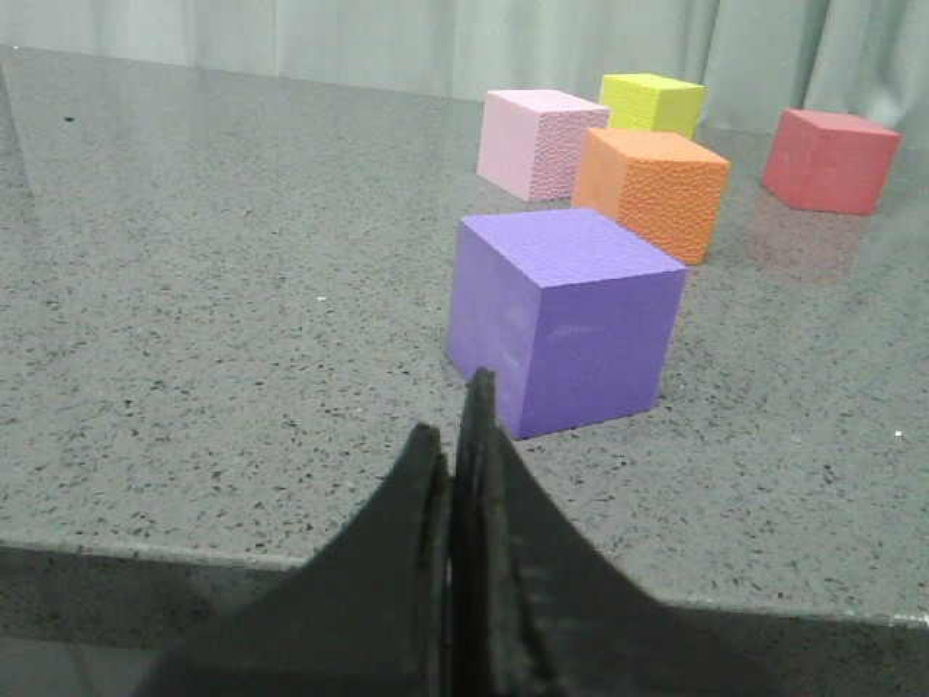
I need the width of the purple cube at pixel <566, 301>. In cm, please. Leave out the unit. 8.2
